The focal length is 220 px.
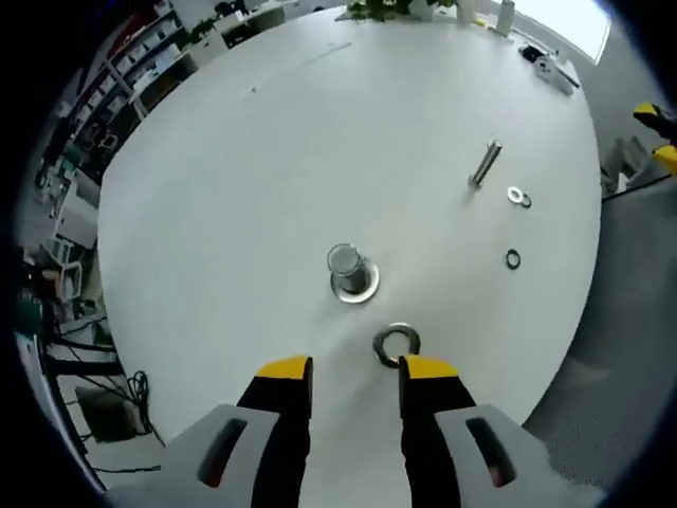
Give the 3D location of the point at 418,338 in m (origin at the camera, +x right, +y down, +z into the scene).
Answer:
(0.052, 0.063, 0.163)

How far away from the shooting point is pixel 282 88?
0.932 ft

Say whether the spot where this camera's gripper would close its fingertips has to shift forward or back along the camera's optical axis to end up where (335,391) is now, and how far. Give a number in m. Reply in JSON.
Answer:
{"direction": "forward", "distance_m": 0.033}

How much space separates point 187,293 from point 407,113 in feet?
1.101

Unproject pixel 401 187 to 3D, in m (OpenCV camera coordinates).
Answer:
(0.047, -0.067, 0.202)

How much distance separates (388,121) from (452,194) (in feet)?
0.397

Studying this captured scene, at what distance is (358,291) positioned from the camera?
6.49 inches

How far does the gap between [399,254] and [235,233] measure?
0.536ft

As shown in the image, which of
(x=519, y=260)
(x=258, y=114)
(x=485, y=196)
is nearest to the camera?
(x=519, y=260)

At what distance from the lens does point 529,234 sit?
175mm

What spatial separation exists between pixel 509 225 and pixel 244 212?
0.271 metres

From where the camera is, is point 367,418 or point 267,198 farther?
point 267,198

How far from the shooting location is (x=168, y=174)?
0.863 feet

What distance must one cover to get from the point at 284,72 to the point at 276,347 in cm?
46.1

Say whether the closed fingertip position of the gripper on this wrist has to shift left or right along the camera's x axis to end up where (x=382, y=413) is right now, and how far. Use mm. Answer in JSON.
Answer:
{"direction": "right", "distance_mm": 27}

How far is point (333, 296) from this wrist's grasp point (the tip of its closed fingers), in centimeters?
6.0

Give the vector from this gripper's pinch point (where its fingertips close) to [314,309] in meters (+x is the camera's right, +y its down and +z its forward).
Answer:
(-0.028, -0.008, 0.054)

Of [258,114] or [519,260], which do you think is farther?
[258,114]

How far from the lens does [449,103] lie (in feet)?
0.774

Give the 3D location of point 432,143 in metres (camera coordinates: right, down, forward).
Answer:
(0.089, -0.128, 0.215)

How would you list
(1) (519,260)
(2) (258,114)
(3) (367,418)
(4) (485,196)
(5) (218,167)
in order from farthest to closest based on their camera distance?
(2) (258,114) > (5) (218,167) > (4) (485,196) > (1) (519,260) > (3) (367,418)

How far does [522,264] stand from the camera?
16.9 cm

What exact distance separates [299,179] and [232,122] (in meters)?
0.202

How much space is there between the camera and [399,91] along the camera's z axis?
250 millimetres

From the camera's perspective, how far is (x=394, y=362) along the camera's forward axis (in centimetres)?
16.0

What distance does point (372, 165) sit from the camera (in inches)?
8.37

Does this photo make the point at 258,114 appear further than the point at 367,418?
Yes
